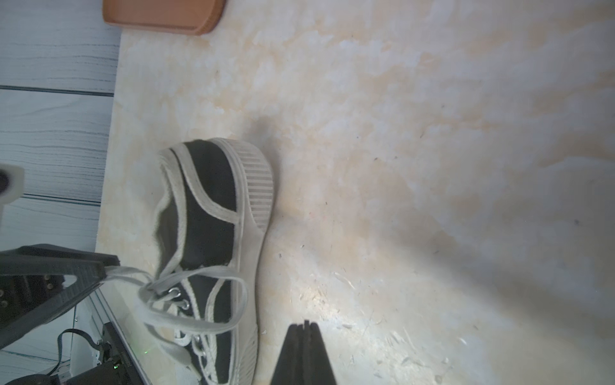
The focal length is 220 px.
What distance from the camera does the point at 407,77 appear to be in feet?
0.441

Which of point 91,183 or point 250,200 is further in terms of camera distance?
point 91,183

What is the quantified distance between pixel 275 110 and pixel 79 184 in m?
0.530

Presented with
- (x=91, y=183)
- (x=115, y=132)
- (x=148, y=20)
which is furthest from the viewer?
(x=91, y=183)

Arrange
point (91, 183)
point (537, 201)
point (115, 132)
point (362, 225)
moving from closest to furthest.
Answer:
1. point (537, 201)
2. point (362, 225)
3. point (115, 132)
4. point (91, 183)

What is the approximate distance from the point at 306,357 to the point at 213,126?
23.3cm

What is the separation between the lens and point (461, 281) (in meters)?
0.120

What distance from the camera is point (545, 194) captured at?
0.102 m

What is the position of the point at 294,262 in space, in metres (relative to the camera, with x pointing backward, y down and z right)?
(-0.179, 0.045, -0.007)

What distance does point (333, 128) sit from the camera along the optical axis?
16.1 cm

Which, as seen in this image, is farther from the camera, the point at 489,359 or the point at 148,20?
the point at 148,20

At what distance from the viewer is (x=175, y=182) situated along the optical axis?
0.137 metres

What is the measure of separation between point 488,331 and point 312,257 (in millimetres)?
110

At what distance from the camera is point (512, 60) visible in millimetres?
109

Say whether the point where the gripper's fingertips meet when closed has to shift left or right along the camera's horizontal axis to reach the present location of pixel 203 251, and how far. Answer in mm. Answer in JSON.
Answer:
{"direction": "left", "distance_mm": 68}

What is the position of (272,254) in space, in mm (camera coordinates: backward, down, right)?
(-192, 42, -27)

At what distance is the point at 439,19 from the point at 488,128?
0.219ft

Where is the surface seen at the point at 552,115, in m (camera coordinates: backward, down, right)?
(-0.101, -0.039, 0.117)

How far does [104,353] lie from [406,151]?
52.9cm

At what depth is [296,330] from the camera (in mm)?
86

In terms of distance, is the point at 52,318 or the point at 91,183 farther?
the point at 91,183

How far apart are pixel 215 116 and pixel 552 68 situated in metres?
0.255

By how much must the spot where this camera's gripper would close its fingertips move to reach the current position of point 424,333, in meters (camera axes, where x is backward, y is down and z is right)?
(-0.034, 0.022, 0.072)

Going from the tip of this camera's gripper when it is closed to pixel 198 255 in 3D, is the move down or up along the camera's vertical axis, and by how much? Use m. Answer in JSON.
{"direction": "up", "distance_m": 0.018}

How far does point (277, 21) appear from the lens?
19.0 cm

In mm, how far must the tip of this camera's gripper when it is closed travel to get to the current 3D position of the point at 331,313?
74

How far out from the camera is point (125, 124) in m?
0.367
